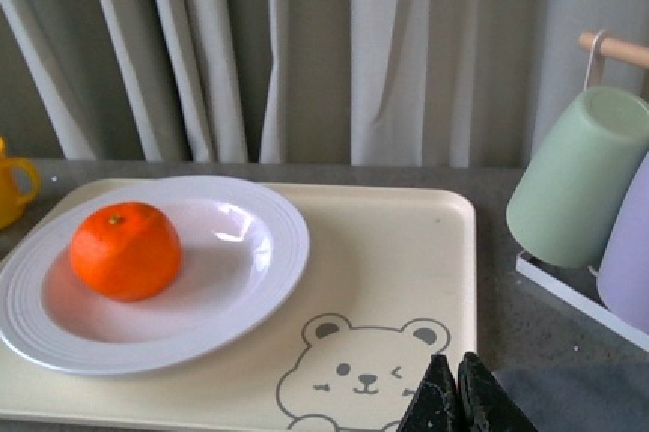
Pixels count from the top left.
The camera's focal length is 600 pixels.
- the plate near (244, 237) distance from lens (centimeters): 49.3
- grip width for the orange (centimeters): 7.4
